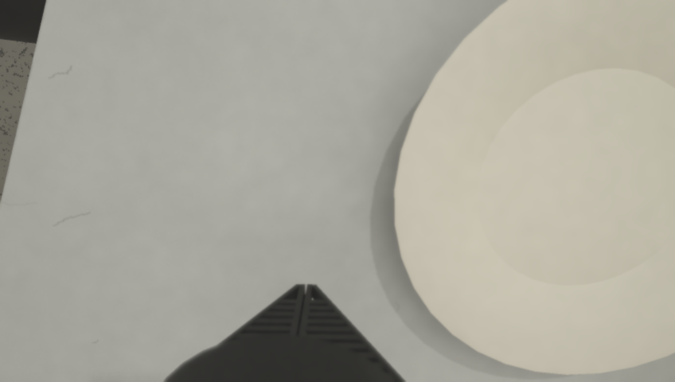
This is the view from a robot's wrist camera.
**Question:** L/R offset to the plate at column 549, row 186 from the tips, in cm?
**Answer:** right by 9.0

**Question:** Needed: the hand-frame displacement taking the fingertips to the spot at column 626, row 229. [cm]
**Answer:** right by 12.2; up by 1.9; forward by 1.1

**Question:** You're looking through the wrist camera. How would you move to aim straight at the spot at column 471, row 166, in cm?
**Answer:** right by 5.9; up by 4.4

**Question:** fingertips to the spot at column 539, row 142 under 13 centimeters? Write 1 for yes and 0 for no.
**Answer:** 1

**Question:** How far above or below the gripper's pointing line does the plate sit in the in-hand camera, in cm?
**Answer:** up by 3.6

